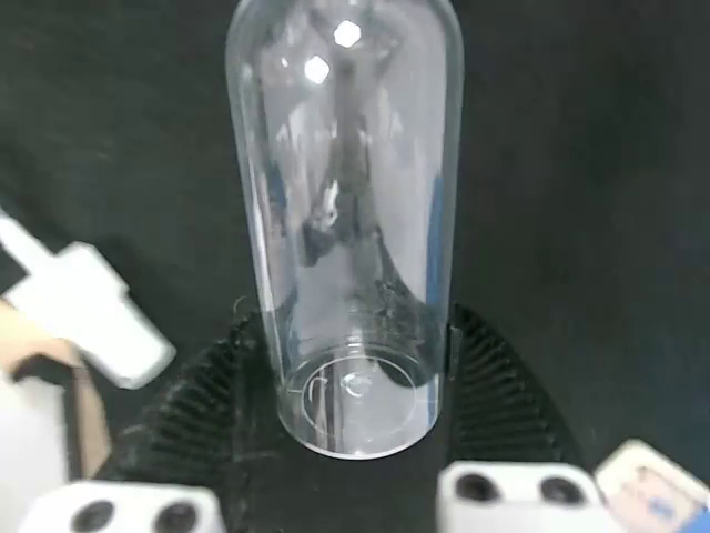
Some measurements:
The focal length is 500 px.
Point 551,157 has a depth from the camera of 0.17 m.
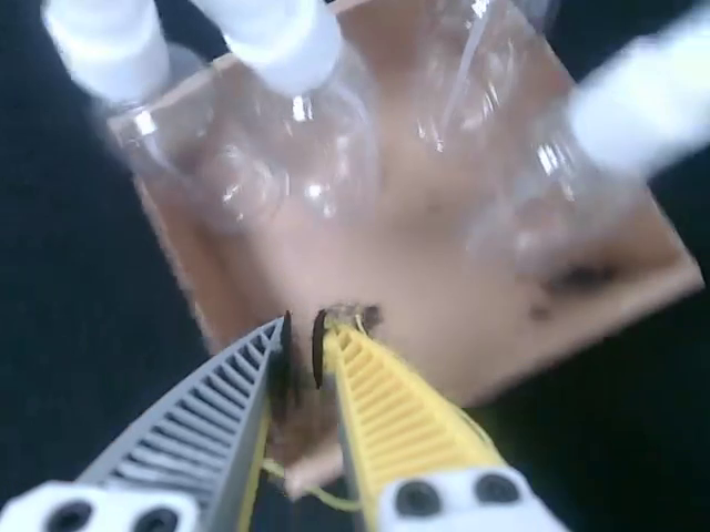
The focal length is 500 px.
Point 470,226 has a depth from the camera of 0.22 m.
